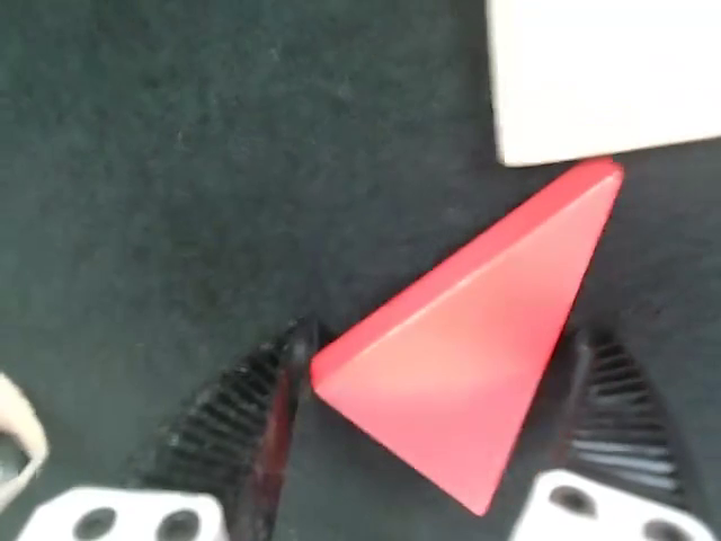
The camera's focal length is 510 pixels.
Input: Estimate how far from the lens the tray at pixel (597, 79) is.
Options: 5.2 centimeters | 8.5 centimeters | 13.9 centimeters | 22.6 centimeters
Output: 8.5 centimeters
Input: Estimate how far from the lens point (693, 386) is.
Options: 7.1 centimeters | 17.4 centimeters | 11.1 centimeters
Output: 11.1 centimeters
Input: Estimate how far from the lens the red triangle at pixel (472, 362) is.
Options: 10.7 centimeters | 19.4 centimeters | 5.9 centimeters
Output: 10.7 centimeters
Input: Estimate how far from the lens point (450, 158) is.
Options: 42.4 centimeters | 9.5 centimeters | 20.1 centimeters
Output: 9.5 centimeters
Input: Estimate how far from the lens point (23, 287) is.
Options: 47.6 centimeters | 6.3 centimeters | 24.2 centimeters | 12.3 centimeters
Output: 12.3 centimeters
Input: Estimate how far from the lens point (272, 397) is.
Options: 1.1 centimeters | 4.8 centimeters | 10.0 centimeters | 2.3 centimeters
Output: 10.0 centimeters
